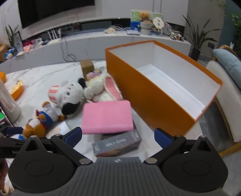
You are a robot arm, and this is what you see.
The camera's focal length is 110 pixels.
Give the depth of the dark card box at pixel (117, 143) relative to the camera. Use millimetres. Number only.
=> 183
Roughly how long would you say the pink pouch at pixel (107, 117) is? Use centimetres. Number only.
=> 10.0
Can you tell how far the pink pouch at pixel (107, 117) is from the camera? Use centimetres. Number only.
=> 22.0
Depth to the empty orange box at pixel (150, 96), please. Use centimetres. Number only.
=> 21.2
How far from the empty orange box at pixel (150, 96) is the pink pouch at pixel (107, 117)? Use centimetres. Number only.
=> 9.4
